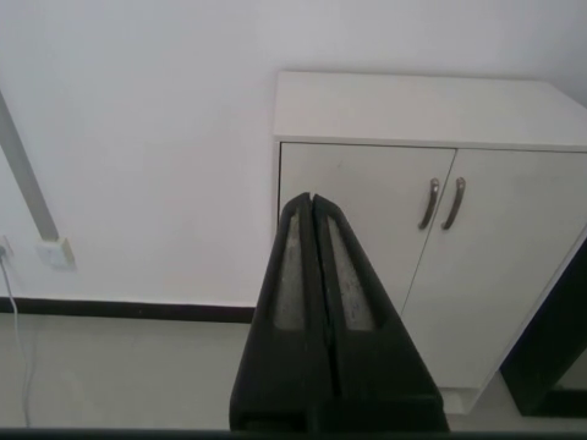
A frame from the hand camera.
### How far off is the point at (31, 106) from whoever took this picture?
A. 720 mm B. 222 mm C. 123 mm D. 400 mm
A. 720 mm

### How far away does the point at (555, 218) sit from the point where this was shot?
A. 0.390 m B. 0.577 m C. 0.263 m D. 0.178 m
B. 0.577 m

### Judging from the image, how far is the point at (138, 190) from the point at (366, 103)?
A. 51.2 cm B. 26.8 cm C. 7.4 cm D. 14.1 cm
A. 51.2 cm

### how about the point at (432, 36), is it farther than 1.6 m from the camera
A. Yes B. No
B. No

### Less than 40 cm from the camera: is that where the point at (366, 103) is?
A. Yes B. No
B. No

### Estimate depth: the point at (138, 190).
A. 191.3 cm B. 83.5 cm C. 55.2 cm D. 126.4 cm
B. 83.5 cm

